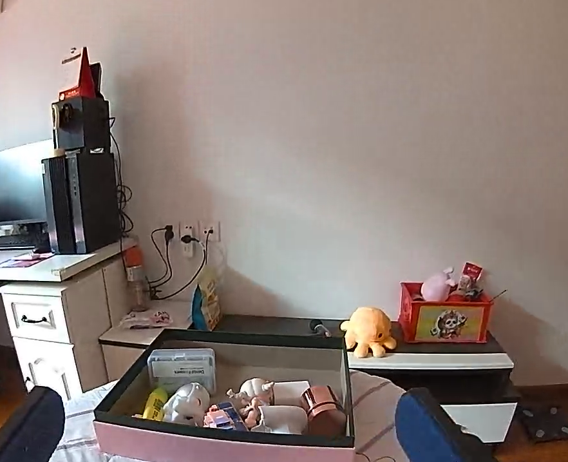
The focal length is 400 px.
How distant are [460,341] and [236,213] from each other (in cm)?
98.9

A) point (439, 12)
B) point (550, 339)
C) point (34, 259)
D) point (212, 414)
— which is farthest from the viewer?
point (550, 339)

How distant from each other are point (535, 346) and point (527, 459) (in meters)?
0.532

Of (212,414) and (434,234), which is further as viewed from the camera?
(434,234)

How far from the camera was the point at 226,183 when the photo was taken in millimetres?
1545

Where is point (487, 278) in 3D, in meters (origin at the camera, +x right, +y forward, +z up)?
(0.849, 1.489, -0.168)

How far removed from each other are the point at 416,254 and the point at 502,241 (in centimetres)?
38.9

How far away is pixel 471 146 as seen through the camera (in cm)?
143.0

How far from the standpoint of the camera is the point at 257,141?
4.957ft

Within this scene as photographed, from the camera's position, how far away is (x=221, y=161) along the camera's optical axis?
1.535m

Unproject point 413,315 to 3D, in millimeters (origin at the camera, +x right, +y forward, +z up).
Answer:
(463, 1327, -283)

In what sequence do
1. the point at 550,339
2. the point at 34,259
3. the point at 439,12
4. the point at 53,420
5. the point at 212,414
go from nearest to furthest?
1. the point at 53,420
2. the point at 212,414
3. the point at 34,259
4. the point at 439,12
5. the point at 550,339

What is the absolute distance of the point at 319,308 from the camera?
1579 millimetres

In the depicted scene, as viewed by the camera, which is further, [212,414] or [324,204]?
[324,204]

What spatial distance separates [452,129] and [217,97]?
0.926 meters

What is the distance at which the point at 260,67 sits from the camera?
57.87 inches

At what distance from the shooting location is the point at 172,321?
4.502ft

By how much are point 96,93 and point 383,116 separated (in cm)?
110.5

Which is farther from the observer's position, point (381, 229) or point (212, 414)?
point (381, 229)

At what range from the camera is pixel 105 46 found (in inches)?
59.48

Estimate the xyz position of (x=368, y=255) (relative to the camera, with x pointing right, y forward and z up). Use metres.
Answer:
(0.332, 1.529, -0.090)

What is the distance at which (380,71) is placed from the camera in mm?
1430

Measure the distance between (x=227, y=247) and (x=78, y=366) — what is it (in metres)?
0.736
